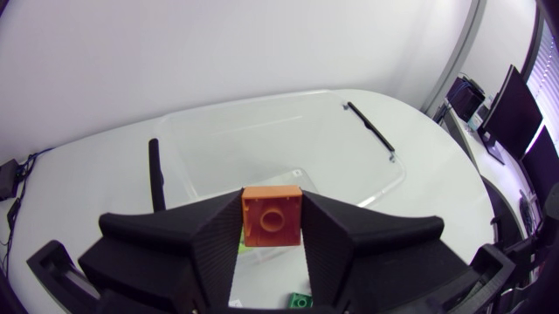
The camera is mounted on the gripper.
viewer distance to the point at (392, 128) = 57.6 cm
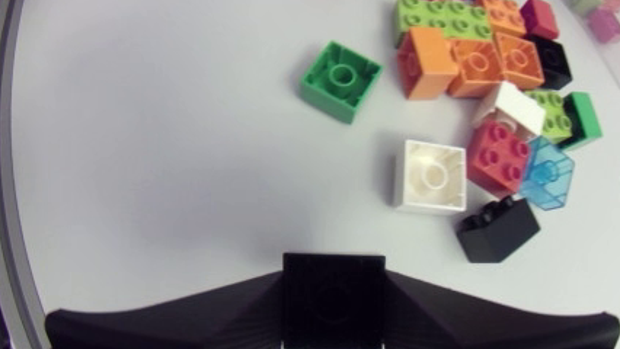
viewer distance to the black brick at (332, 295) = 9.2 cm
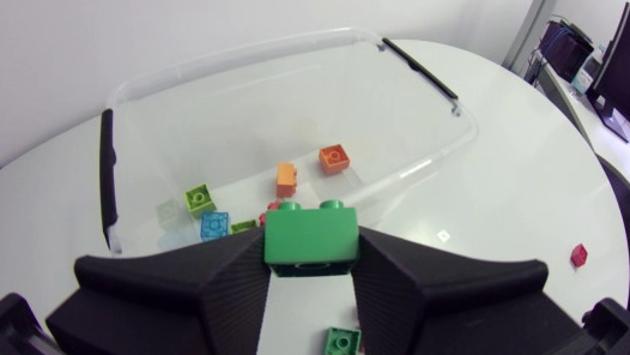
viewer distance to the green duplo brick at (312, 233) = 9.2 cm
